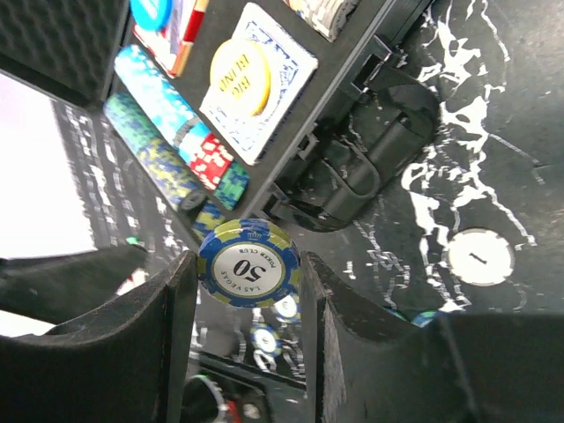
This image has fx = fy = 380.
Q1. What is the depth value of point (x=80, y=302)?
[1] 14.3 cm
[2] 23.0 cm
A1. 2

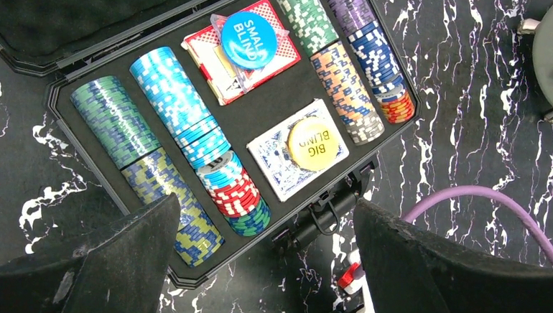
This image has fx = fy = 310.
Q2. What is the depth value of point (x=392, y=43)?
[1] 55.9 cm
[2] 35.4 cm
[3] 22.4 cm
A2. 2

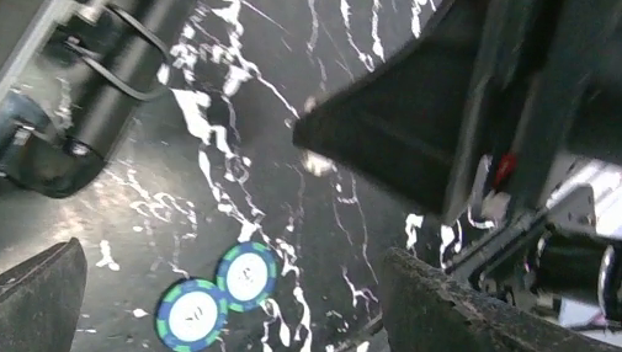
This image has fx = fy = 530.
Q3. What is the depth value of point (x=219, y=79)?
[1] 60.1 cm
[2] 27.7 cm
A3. 2

